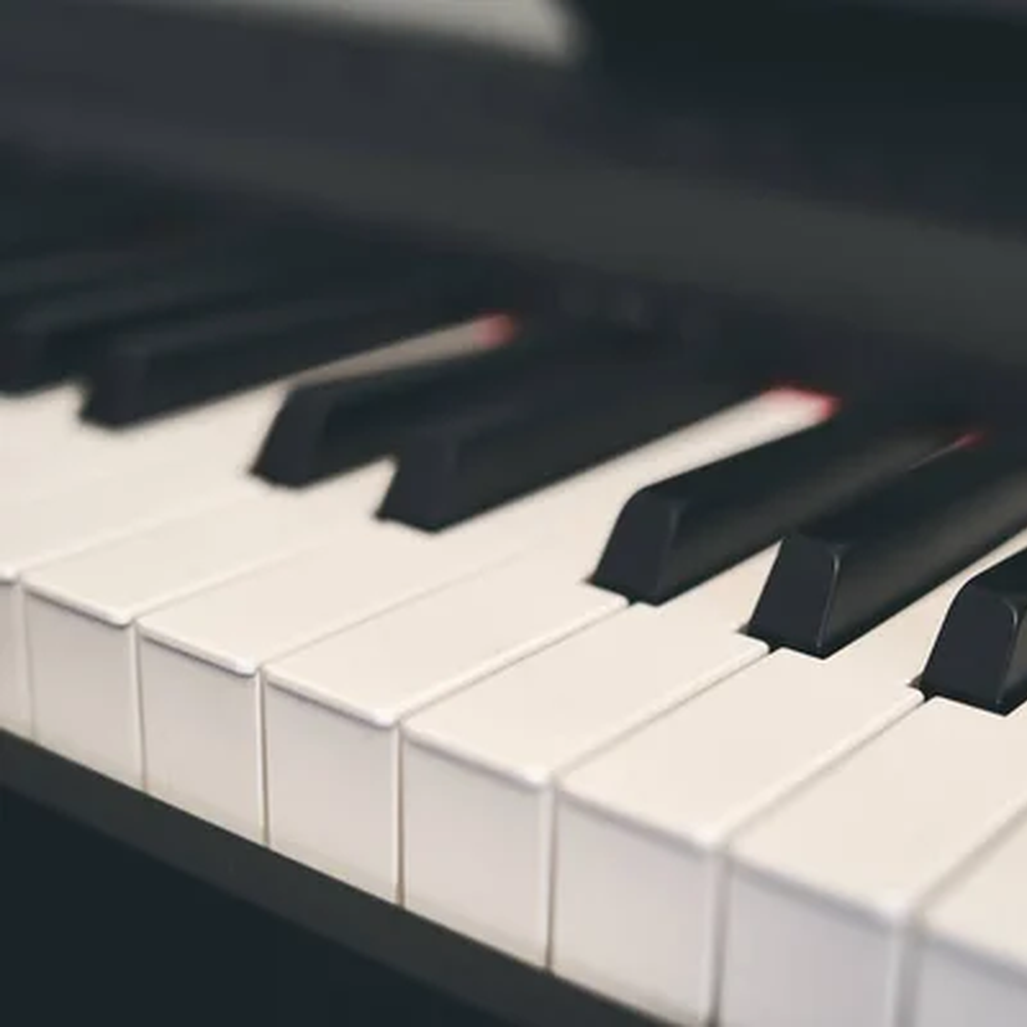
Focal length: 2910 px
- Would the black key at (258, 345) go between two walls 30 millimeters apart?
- yep
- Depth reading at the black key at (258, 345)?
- 511 millimeters
